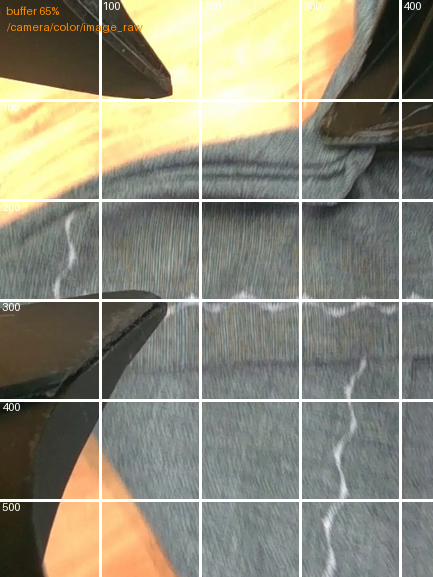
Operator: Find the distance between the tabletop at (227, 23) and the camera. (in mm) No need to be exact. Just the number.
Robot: 219
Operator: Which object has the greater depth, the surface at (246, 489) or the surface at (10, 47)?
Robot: surface at (246, 489)
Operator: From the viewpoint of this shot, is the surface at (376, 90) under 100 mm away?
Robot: No
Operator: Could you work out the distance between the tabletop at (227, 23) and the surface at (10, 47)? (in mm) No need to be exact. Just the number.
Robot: 145
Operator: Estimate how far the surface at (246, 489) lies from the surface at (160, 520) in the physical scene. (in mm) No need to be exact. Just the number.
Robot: 33
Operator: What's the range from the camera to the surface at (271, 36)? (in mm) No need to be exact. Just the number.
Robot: 220
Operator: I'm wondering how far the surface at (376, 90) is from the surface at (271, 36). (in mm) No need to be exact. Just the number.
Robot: 67
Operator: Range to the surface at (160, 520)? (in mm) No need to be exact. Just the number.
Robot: 217
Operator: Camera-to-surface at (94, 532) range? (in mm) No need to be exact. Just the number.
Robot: 216
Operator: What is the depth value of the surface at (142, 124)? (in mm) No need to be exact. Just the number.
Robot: 217
